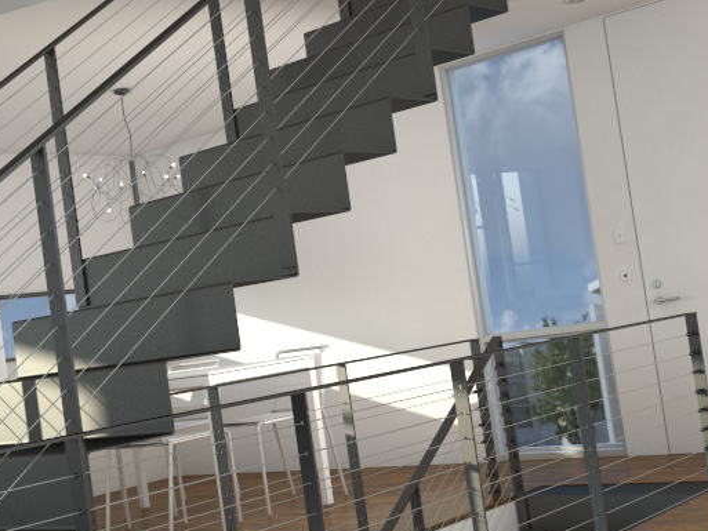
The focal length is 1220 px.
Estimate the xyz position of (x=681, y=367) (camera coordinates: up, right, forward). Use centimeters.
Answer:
(-50, 159, 592)

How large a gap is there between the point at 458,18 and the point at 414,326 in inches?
125

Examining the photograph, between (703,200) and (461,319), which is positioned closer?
(703,200)

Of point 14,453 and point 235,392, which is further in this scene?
point 235,392

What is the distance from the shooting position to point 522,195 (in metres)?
6.52

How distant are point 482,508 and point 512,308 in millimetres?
3128

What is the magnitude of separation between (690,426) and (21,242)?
4.17m

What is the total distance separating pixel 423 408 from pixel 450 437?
0.78 ft

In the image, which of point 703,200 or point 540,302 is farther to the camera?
point 540,302

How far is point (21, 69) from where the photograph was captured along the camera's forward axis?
366 centimetres

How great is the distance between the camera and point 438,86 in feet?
22.1

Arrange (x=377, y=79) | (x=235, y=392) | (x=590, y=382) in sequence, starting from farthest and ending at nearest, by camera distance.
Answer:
(x=235, y=392) > (x=590, y=382) > (x=377, y=79)

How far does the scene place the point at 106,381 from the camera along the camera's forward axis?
292 centimetres

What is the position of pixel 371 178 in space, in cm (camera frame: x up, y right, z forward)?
(50, 10, 708)

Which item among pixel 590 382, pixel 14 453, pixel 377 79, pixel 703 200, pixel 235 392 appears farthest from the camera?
pixel 235 392

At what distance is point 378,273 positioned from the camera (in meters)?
7.09

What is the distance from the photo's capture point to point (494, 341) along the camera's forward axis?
17.7 feet

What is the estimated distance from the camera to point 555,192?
6.39m

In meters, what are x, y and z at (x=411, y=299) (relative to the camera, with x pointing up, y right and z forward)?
(-0.20, 0.33, 6.94)

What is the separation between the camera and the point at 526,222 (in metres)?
6.51

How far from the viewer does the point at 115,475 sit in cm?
790

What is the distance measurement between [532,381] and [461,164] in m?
1.25

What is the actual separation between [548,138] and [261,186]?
10.3 feet
